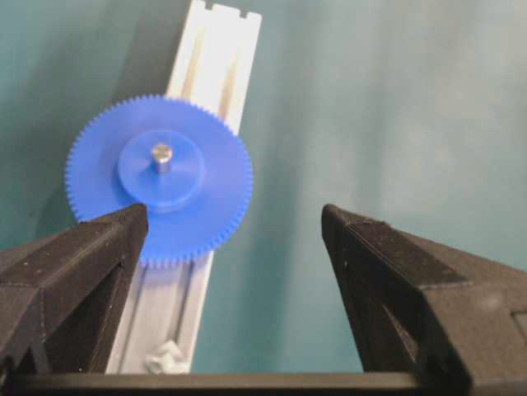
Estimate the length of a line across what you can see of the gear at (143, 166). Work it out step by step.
Physical span ~ 12.7 cm
Endpoints: (85, 126), (236, 229)
Apparent span = sqrt((236 - 85)**2 + (229 - 126)**2) = 183 px
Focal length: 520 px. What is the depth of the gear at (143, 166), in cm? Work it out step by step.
Depth = focal length * physical span / apparent span = 520 * 12.7 / 183 = 36.1 cm
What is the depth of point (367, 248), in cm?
12.6
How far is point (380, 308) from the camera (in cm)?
13.8
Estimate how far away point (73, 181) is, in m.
0.346
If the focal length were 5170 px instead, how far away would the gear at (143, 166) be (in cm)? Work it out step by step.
Depth = focal length * physical span / apparent span = 5170 * 12.7 / 183 = 358.8 cm
